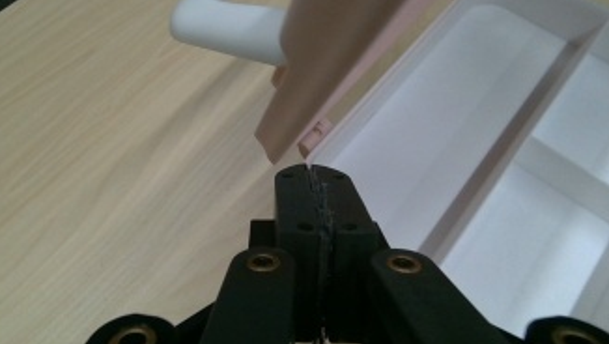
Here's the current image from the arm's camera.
[INFO] farther from camera (the spot at pixel 152,165 vs the spot at pixel 335,316): The spot at pixel 152,165
[INFO] farther from camera (the spot at pixel 288,215 vs the spot at pixel 155,81): The spot at pixel 155,81
[INFO] farther from camera (the spot at pixel 30,260 vs the spot at pixel 139,116): The spot at pixel 139,116
[INFO] the spot at pixel 86,167 depth (from camera): 330 mm
[INFO] real distance the spot at pixel 288,215 to the spot at pixel 139,116: 309 mm
